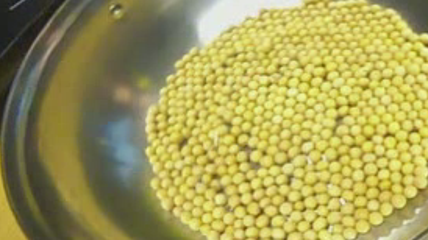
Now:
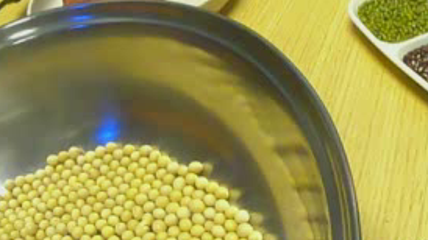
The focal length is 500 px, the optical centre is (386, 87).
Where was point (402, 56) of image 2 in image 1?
out of view
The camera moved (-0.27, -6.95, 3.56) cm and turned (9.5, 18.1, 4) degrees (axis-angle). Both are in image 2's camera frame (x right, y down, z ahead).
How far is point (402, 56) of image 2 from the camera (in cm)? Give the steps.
Match in image 1: out of view, so can't triangulate
Estimated depth ≈ 34.6 cm
